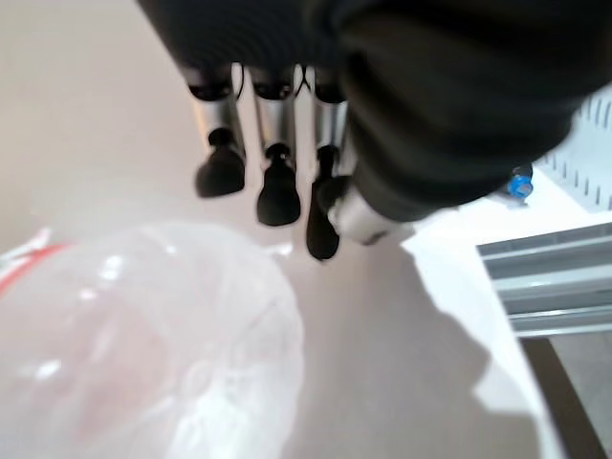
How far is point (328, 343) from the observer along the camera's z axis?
135 millimetres

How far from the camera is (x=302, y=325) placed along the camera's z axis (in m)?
0.14

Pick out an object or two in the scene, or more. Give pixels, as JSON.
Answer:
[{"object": "clear bottle", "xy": [144, 345]}]

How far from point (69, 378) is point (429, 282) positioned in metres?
0.21

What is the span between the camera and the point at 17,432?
0.534 feet

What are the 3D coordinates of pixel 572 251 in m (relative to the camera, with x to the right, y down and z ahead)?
(0.208, 0.004, 0.239)

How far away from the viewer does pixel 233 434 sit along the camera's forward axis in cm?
12.5

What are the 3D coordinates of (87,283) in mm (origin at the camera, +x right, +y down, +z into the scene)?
(-140, 23, 187)

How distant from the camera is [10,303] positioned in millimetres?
188

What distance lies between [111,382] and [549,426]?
0.21m

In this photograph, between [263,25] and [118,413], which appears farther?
[118,413]

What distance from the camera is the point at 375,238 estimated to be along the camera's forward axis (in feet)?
0.34

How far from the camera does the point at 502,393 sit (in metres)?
0.10

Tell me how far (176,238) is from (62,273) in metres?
0.07

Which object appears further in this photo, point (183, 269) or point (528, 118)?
point (183, 269)

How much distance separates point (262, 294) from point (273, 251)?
2.4 cm

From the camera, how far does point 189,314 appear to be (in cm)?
18.0

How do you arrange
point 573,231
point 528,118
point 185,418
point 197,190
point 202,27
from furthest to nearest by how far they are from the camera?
point 573,231
point 185,418
point 197,190
point 202,27
point 528,118
